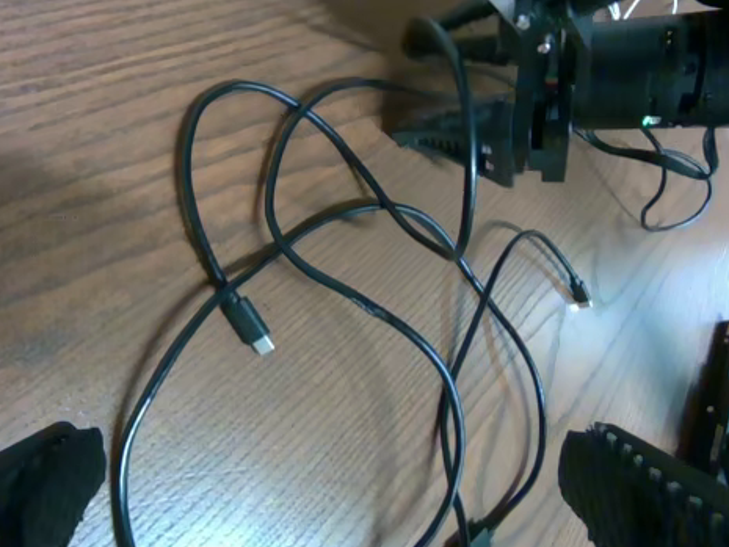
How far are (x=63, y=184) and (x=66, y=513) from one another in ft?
0.48

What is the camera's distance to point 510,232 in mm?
381

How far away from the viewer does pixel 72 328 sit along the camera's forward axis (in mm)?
185

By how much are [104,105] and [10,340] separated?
105 mm

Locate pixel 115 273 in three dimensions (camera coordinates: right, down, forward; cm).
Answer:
(-10.0, 0.0, 19.9)

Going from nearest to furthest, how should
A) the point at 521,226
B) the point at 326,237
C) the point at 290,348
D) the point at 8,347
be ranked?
the point at 8,347 → the point at 290,348 → the point at 326,237 → the point at 521,226

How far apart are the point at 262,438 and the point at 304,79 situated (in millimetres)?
195

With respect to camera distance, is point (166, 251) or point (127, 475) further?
point (166, 251)

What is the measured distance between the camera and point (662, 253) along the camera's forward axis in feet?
1.81

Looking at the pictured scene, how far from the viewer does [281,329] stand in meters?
0.24

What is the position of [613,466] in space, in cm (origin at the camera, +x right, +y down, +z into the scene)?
(4.2, 3.3, 8.9)

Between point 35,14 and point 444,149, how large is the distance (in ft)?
0.72

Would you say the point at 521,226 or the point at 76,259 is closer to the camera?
the point at 76,259

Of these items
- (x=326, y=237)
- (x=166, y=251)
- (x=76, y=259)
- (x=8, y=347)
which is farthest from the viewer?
(x=326, y=237)

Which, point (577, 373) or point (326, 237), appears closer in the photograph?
point (326, 237)

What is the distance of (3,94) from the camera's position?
0.615 ft

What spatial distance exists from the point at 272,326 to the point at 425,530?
0.14 m

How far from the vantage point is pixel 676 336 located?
52.5cm

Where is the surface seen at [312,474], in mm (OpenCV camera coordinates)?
(-24, 93, 234)

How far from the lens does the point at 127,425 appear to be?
0.614 feet

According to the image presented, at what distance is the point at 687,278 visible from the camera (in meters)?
0.58

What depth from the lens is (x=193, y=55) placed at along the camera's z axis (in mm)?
245

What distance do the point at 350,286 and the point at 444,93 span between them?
0.18 metres
